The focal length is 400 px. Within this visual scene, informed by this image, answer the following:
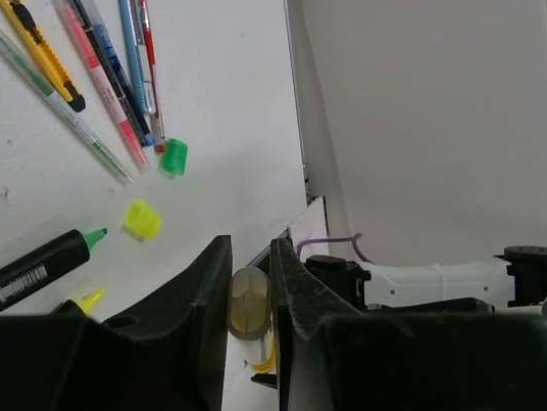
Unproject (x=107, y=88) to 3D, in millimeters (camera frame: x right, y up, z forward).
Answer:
(-136, 96, 323)

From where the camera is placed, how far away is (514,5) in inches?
26.50

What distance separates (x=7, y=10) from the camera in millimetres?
253

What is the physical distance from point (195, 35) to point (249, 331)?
41.6 centimetres

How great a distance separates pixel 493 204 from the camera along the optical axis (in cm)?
77.8

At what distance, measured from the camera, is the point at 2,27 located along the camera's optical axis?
254mm

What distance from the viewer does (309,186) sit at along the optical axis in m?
0.856

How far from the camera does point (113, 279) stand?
34.0 centimetres

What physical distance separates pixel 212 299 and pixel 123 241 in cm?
28.5

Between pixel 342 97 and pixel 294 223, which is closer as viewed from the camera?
pixel 294 223

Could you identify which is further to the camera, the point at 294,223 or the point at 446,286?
the point at 294,223

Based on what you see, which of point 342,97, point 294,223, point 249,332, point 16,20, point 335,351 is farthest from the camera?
point 342,97

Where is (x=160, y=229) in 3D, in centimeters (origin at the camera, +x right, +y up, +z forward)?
(-11.2, -2.4, 39.6)

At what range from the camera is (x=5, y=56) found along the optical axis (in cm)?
25.6

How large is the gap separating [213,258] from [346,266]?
0.435 m

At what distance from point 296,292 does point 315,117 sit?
0.763 m

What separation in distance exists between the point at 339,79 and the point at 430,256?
41.0 centimetres

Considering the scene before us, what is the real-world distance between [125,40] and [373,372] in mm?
385

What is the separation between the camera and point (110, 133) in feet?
1.104

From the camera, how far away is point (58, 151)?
0.957ft

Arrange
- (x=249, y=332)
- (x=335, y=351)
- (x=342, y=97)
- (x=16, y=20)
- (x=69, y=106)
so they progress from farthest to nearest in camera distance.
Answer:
(x=342, y=97), (x=69, y=106), (x=16, y=20), (x=249, y=332), (x=335, y=351)

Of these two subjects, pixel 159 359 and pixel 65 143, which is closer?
pixel 159 359

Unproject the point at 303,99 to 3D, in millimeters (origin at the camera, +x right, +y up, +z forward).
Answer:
(62, 217, 818)
